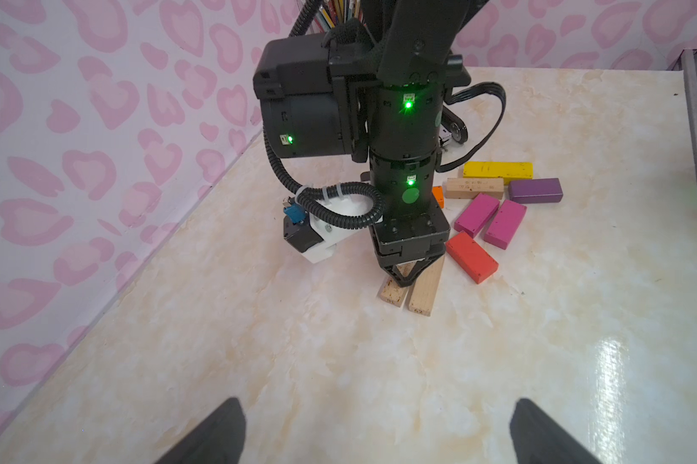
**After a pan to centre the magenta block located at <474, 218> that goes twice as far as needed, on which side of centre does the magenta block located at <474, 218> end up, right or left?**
left

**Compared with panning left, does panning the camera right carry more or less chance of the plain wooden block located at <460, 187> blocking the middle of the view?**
more

